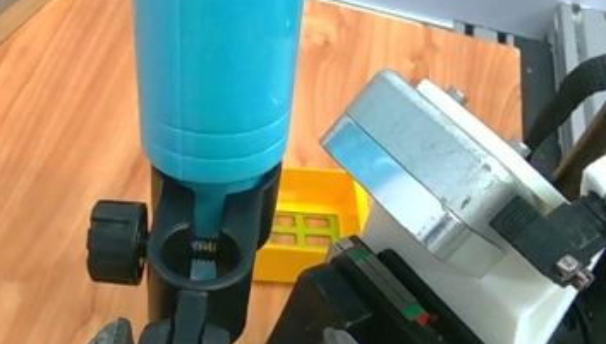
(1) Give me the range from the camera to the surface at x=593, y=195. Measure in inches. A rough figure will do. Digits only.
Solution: 6
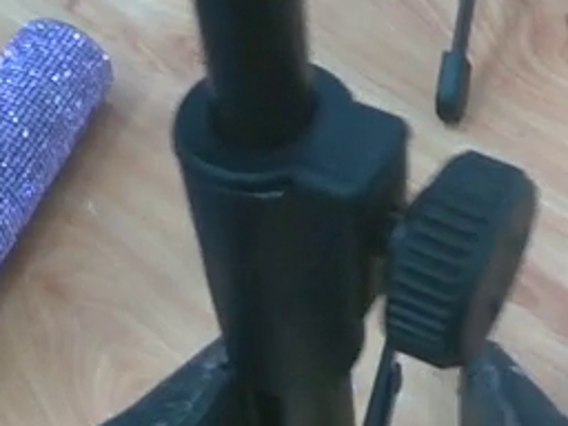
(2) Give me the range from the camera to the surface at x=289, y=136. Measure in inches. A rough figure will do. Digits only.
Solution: 4
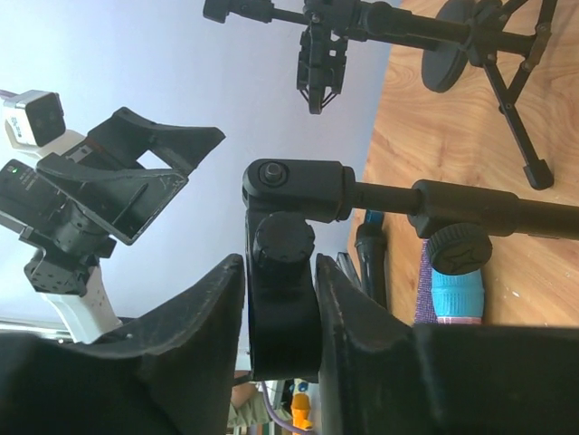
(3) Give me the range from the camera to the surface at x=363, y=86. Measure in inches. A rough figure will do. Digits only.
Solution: 31
